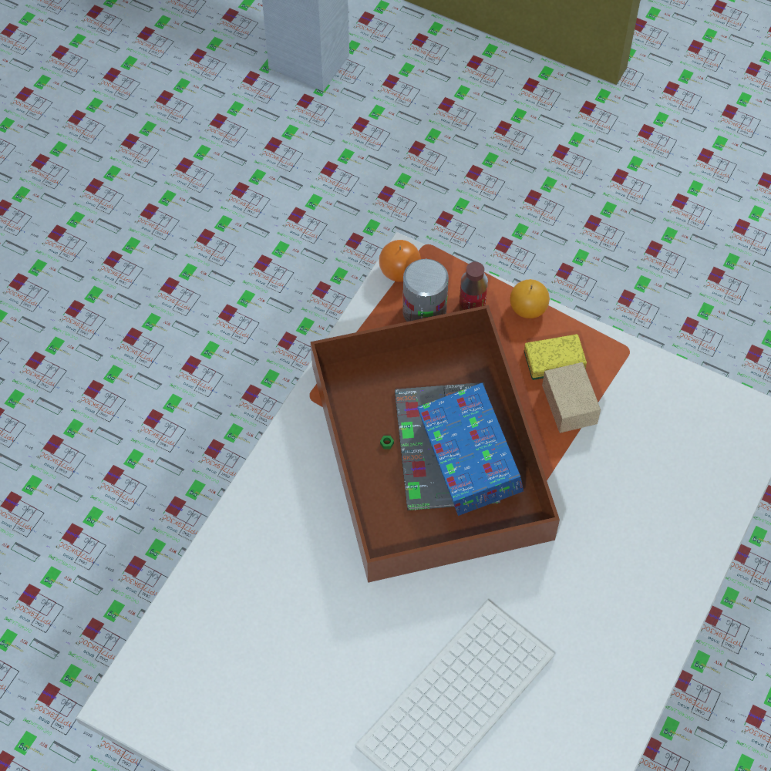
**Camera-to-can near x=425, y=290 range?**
2.52 m.

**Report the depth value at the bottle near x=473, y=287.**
2.55 m.

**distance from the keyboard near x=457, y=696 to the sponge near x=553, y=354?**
0.61 m.

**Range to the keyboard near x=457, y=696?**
2.27 m.

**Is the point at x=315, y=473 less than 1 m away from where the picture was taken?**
No.

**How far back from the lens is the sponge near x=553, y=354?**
2.55 m.

